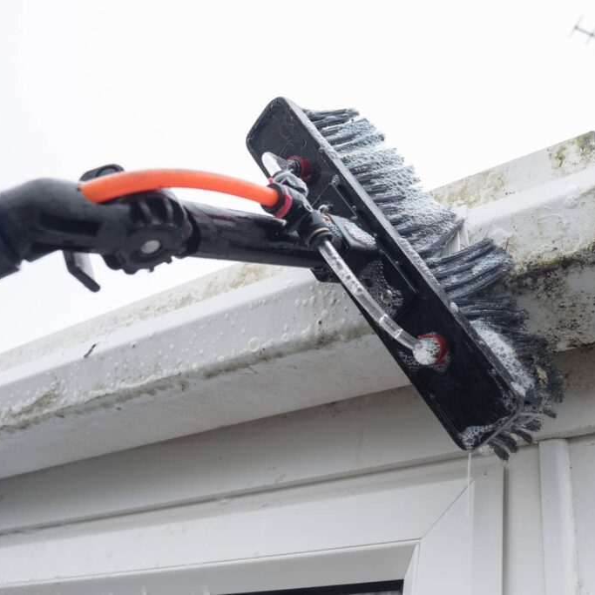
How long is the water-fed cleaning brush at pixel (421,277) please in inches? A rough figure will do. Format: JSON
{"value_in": 11}
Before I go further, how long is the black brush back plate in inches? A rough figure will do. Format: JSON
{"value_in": 10}
